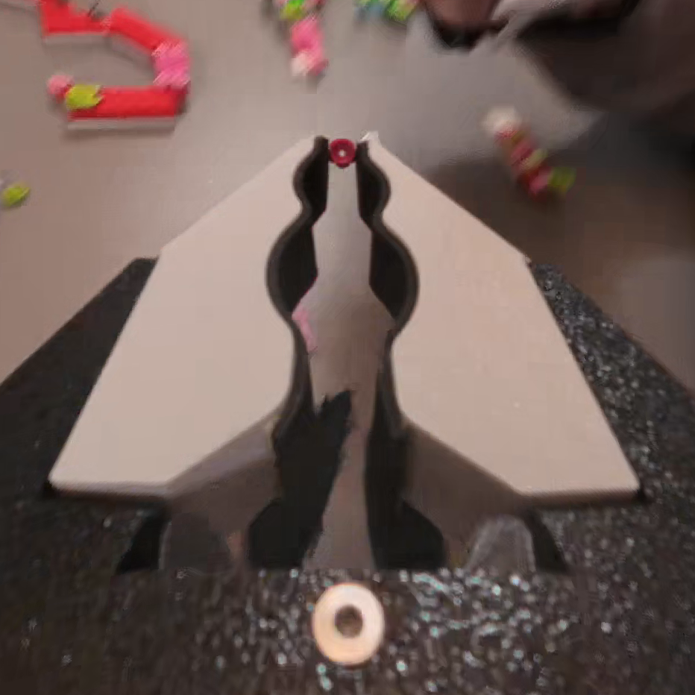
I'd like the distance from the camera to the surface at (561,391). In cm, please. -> around 7.8 centimetres
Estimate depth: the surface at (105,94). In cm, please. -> around 25.8 centimetres
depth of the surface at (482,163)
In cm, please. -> around 31.1 centimetres
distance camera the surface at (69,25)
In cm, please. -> around 28.2 centimetres
